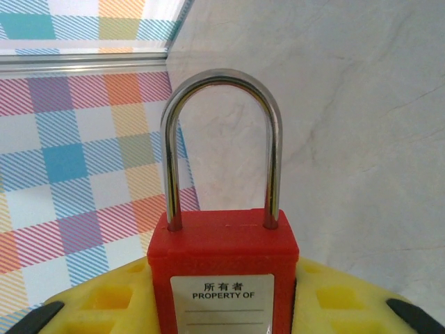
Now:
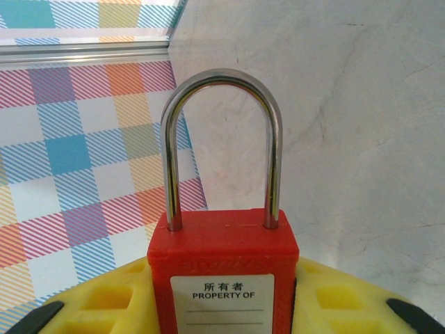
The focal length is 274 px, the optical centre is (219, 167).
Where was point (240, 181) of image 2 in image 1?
[234, 194]
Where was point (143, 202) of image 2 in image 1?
[138, 210]
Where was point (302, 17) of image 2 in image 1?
[294, 45]
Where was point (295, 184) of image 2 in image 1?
[287, 201]
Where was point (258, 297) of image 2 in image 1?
moved
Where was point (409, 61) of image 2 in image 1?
[391, 97]
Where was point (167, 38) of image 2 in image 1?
[165, 50]
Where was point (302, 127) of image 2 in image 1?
[293, 148]
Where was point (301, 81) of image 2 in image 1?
[293, 104]
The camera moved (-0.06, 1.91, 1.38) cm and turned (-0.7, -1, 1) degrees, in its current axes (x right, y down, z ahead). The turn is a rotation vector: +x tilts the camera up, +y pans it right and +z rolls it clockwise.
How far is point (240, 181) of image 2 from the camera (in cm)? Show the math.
Same point in image 1: (234, 194)
Lens distortion: small
With the camera's turn undone = (234, 194) rotated by (0.7, 1, -1) degrees = (239, 190)
Parallax in y = 190 - 181 = 9 px, too small to triangulate
Depth ≈ 52.6 cm
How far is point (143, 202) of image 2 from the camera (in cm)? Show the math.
Same point in image 1: (138, 210)
Lens distortion: small
With the camera's turn undone = (138, 210) rotated by (0.7, 1, -1) degrees = (144, 208)
Parallax in y = 208 - 202 = 6 px, too small to triangulate
Depth ≈ 71.7 cm
